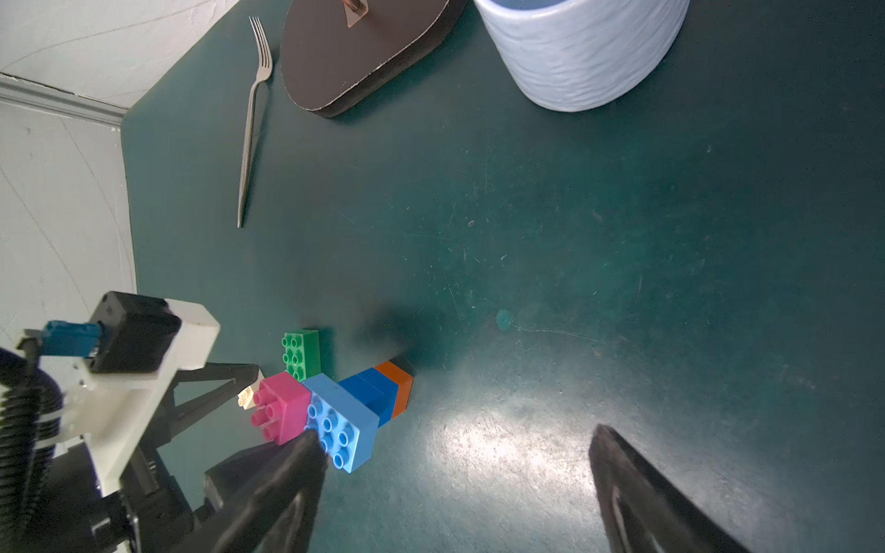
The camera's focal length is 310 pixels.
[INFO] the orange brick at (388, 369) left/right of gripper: left
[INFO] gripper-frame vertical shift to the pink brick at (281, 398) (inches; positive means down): 3.1
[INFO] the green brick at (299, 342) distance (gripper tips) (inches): 11.0
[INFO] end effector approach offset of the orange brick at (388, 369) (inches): 5.7
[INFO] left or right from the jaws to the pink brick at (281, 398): left
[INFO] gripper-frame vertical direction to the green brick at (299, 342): down
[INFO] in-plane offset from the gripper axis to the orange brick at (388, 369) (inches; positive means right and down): (-2.1, 4.2)
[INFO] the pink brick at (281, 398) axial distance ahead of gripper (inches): 3.5
